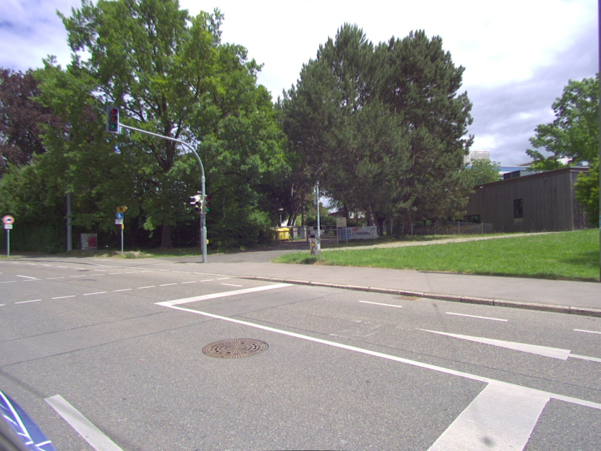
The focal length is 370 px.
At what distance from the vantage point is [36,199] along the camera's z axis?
29590 mm

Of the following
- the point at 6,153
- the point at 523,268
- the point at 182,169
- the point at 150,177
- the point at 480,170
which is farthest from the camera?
the point at 480,170

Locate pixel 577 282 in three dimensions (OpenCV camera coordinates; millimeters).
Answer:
(6920, 1386, 9187)

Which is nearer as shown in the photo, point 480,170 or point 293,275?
point 293,275

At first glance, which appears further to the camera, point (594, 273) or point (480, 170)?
point (480, 170)

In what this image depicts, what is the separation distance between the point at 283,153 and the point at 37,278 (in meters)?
15.6

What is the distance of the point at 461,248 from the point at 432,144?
993 centimetres

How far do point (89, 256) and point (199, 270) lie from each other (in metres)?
14.2

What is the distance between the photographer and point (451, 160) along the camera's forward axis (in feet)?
82.6

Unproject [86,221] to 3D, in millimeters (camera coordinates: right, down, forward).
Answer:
(-15271, -266, 27234)

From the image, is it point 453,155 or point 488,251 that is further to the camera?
point 453,155

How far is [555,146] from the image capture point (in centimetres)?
4221

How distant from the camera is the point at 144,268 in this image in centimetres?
1834

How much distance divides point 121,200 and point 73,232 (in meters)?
7.90

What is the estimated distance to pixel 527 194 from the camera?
30.6 meters

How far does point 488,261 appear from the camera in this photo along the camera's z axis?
43.0 ft

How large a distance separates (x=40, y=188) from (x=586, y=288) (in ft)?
113

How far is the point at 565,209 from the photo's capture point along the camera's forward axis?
89.2 ft

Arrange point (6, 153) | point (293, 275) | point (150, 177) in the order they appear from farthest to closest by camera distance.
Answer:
point (6, 153) → point (150, 177) → point (293, 275)

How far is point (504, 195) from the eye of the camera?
109ft

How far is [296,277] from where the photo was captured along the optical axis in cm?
1215

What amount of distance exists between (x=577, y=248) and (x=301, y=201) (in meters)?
38.4

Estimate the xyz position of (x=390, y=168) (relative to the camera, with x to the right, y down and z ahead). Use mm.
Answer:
(5805, -3601, 24037)
